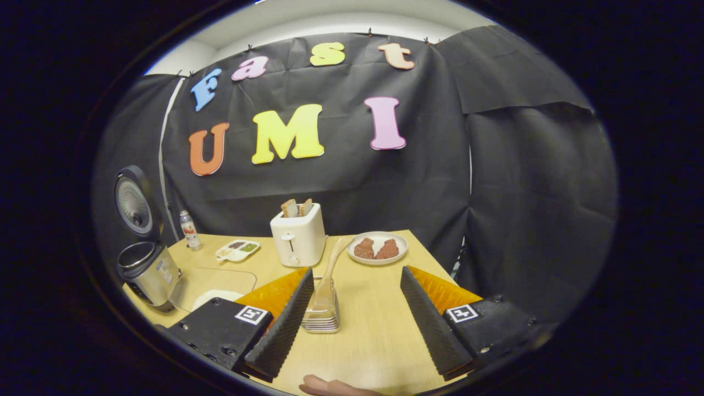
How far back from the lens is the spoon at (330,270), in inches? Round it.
12

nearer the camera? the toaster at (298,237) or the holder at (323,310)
holder

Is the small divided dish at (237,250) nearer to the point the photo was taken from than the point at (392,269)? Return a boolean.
False

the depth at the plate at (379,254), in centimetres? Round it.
51

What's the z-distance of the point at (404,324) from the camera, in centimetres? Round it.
25

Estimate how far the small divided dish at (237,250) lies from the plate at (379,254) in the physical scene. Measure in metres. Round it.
0.51

